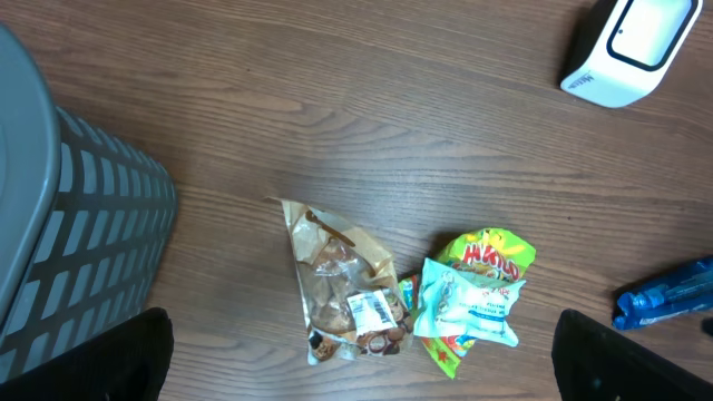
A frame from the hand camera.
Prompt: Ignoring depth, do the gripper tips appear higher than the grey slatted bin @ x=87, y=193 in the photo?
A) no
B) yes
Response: A

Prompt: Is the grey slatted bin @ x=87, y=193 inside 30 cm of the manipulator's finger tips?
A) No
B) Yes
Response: B

